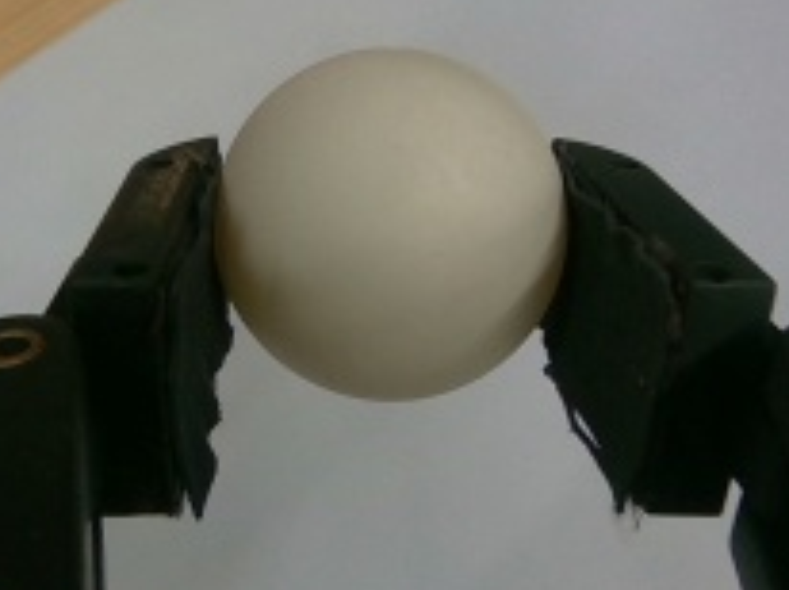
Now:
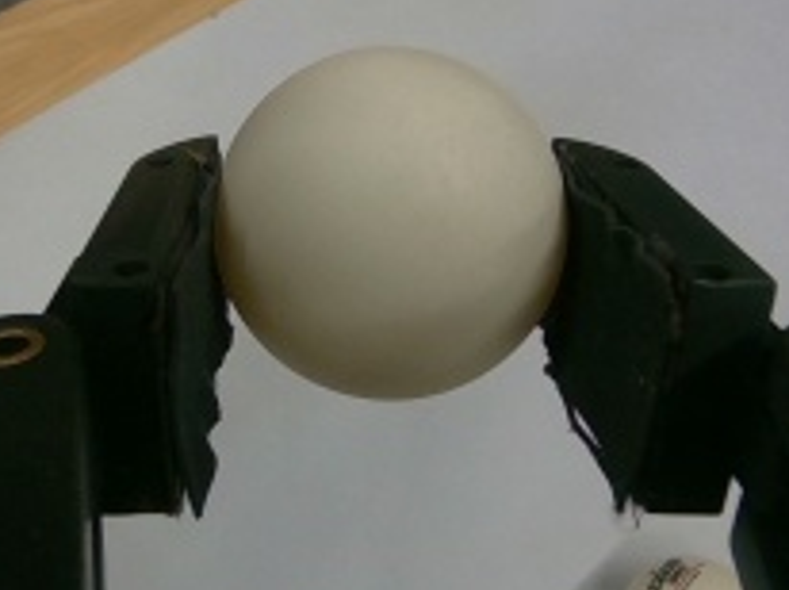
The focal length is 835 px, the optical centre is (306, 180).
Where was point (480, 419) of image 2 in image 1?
out of view
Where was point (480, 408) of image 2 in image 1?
out of view
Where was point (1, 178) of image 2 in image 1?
out of view
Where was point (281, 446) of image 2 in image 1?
out of view
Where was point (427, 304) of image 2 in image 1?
moved
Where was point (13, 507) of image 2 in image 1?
on the gripper
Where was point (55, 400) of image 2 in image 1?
on the gripper
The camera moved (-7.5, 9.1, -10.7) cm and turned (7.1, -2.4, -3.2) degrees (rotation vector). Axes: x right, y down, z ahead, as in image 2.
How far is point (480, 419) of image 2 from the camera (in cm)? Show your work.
In image 1: out of view, so can't triangulate
Estimated depth ≈ 28.5 cm
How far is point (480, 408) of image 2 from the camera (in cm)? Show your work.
In image 1: out of view, so can't triangulate
Estimated depth ≈ 28.8 cm
